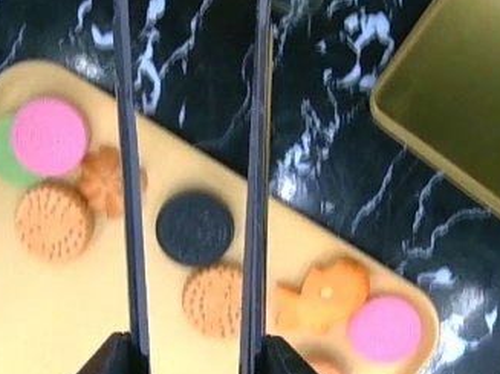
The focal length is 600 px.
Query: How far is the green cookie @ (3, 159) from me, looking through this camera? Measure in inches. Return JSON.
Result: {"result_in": 13.9}
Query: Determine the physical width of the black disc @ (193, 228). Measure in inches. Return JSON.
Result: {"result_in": 1.8}
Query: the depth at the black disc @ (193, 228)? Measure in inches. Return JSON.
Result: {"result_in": 13.9}
